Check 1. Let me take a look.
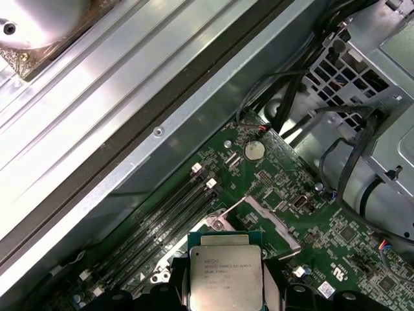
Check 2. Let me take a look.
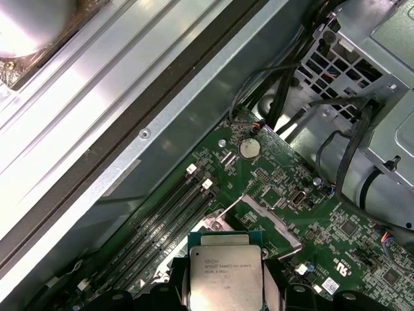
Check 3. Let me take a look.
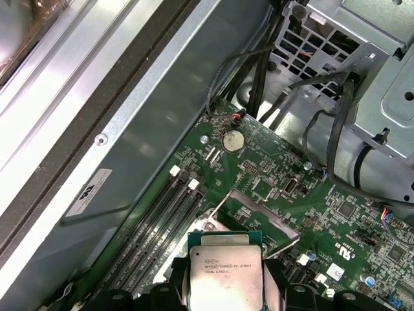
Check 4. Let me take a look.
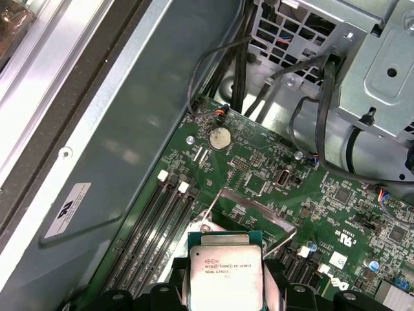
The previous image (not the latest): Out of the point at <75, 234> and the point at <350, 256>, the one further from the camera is the point at <350, 256>.
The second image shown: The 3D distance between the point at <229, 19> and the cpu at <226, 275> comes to 12.9 cm.
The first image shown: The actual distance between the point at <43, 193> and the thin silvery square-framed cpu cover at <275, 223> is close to 24.9 cm.
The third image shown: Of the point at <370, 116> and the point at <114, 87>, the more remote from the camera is the point at <370, 116>.
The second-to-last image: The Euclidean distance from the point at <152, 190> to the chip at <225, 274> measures 12.2 cm.
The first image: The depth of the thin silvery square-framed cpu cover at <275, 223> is 20.1 cm.
